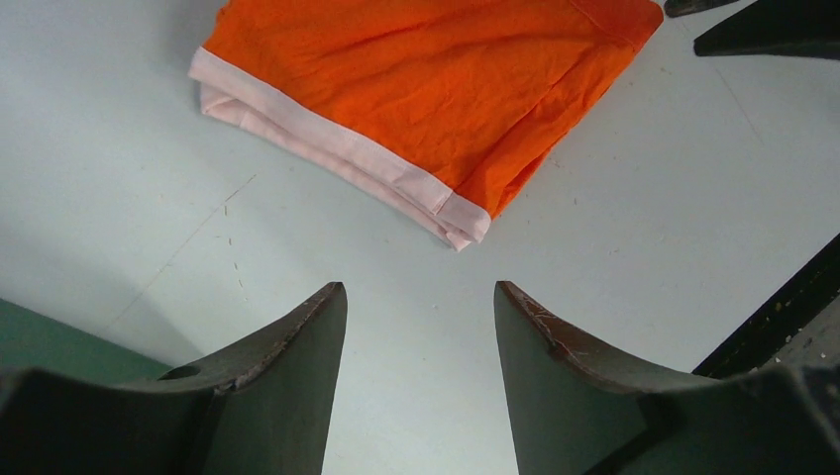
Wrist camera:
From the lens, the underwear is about 25 cm away.
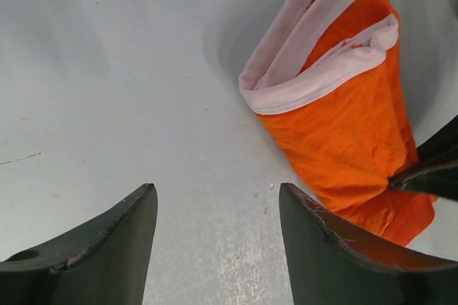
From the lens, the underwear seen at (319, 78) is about 18 cm away.
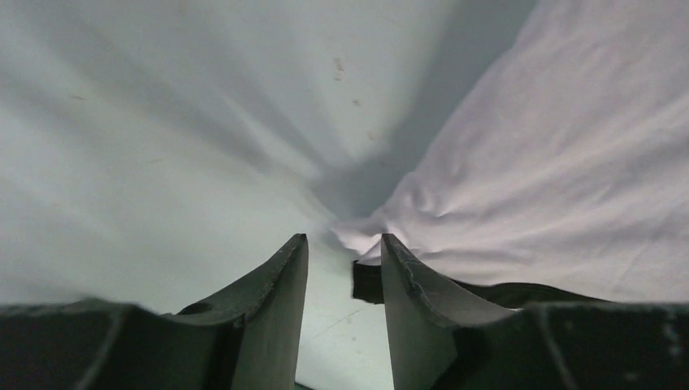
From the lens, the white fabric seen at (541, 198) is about 15 cm away.
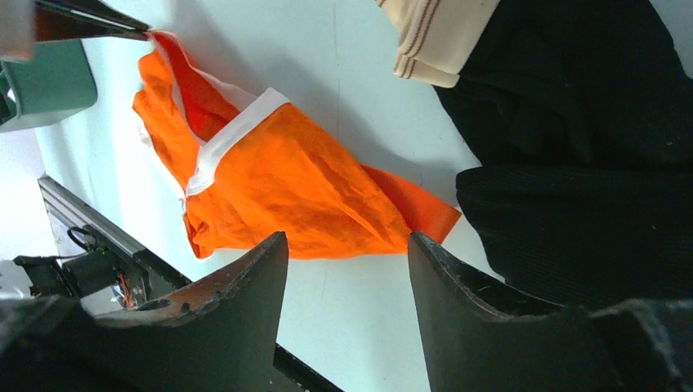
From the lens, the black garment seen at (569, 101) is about 14 cm away.
